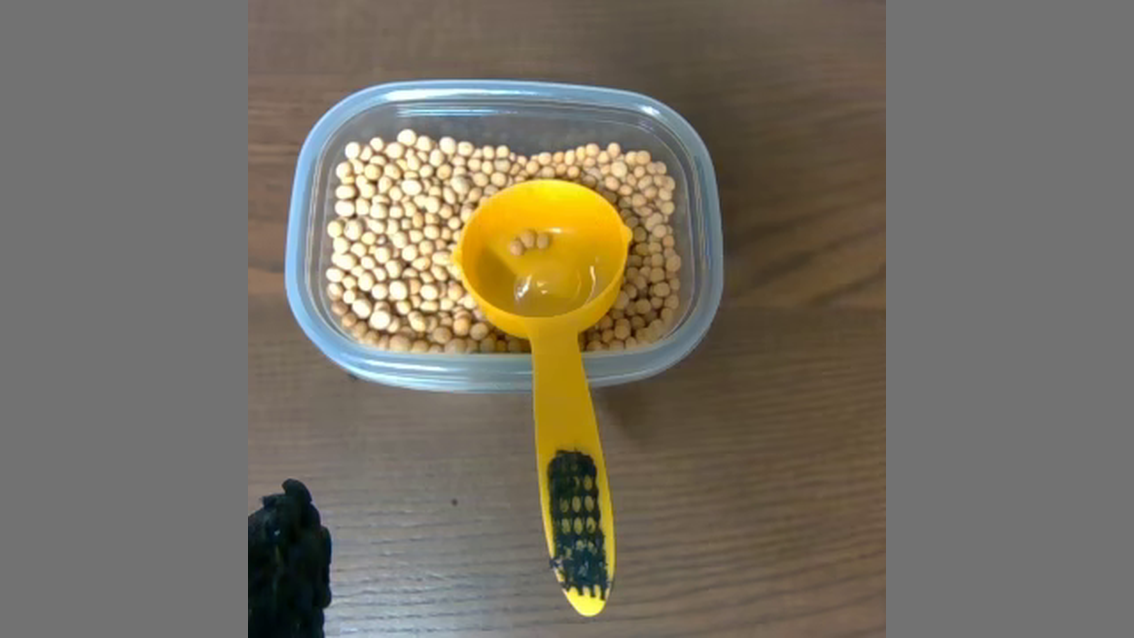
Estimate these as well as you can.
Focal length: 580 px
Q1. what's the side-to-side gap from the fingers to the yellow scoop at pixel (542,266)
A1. 0.021 m to the left

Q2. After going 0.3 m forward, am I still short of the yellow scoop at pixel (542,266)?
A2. No

